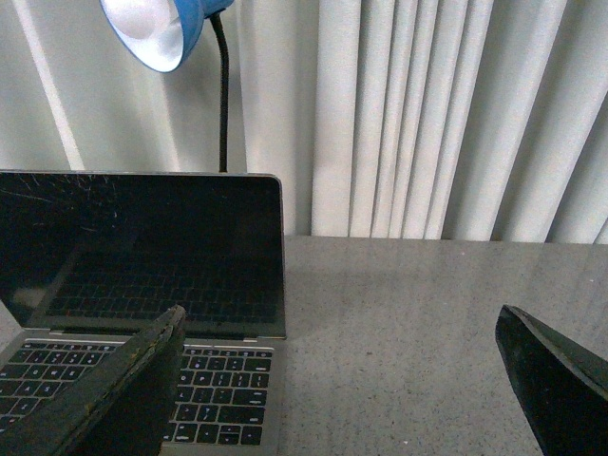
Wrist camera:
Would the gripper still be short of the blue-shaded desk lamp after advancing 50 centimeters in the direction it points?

No.

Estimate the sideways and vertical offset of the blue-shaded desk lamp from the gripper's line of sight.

Left: 15.1 centimeters, then up: 5.7 centimeters.

